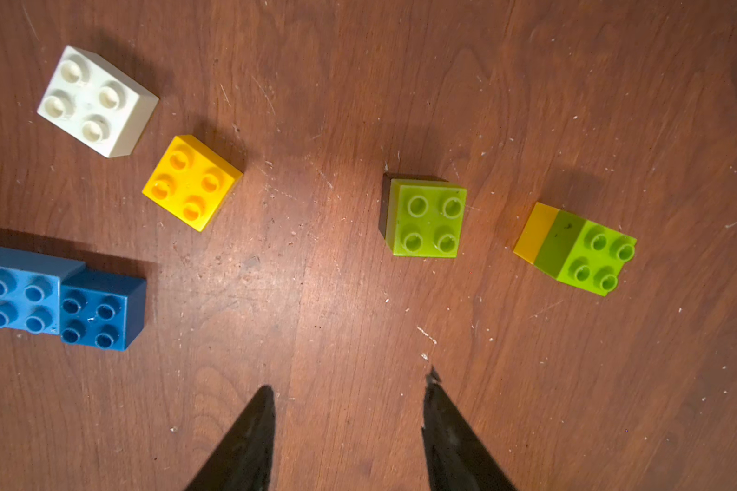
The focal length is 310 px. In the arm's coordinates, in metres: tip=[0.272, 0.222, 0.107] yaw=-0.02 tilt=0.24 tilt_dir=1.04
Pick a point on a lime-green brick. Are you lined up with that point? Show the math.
Lime-green brick: at (424, 219)
Where the gripper would land: (341, 277)
Offset right in the image: about 0.035 m
Offset up in the image: about 0.042 m
Image right, in the arm's axes = (cos(yaw), sin(yaw)) = (cos(-0.02), sin(-0.02)) = (1.000, -0.020)
Image up, in the arm's axes = (-sin(yaw), cos(yaw)) = (0.020, 1.000)
Move = offset right * image right + offset up * image up = 0.035 * (1.000, -0.020) + 0.042 * (0.020, 1.000) = (0.036, 0.041) m
Goal = tip + move = (0.272, 0.222) + (0.036, 0.041) = (0.308, 0.263) m
Length of the move = sqrt(0.036^2 + 0.041^2) = 0.055 m
Lined up (within 0.02 m)? 0.055 >= 0.02, so no
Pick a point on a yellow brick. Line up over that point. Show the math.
Yellow brick: at (192, 180)
Where the gripper would land: (341, 277)
Offset right in the image: about -0.071 m
Offset up in the image: about 0.057 m
Image right, in the arm's axes = (cos(yaw), sin(yaw)) = (cos(-0.02), sin(-0.02)) = (1.000, -0.020)
Image up, in the arm's axes = (-sin(yaw), cos(yaw)) = (0.020, 1.000)
Move = offset right * image right + offset up * image up = -0.071 * (1.000, -0.020) + 0.057 * (0.020, 1.000) = (-0.070, 0.058) m
Goal = tip + move = (0.272, 0.222) + (-0.070, 0.058) = (0.202, 0.280) m
Length of the move = sqrt((-0.070)^2 + 0.058^2) = 0.091 m
Lined up before moving (within 0.02 m)? 0.091 >= 0.02, so no
